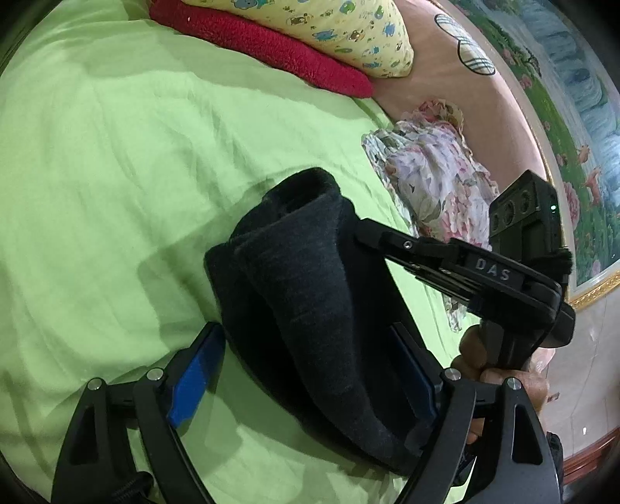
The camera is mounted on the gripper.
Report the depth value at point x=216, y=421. 8.5 cm
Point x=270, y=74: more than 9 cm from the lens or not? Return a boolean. True
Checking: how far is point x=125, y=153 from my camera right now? 8.5 cm
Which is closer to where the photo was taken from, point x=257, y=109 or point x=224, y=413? Point x=224, y=413
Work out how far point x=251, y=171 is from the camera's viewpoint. 15.0 cm
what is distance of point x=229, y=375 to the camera 10.0 cm
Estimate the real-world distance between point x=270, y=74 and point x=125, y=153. 23.2 cm
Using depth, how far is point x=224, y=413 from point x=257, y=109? 22.6 cm
